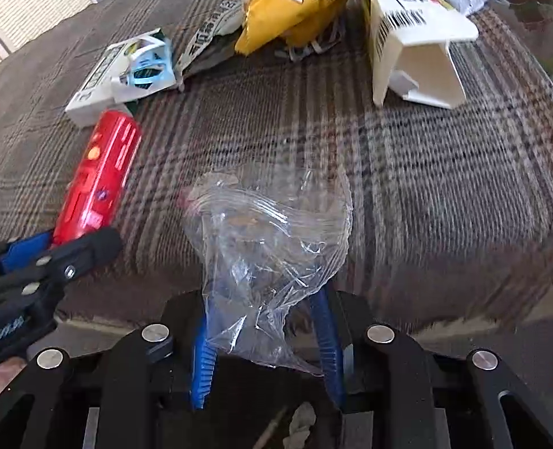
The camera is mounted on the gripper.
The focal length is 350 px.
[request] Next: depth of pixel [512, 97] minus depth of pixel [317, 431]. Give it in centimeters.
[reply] -27.2 centimeters.
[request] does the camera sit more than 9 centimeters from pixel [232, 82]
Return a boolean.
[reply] True
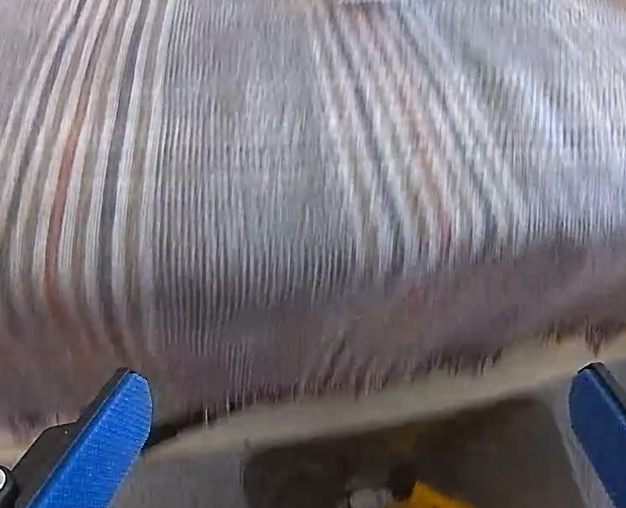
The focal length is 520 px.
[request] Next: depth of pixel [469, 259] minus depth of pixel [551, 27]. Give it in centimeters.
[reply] -7.7 centimeters.
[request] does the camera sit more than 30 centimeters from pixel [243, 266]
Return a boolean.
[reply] False
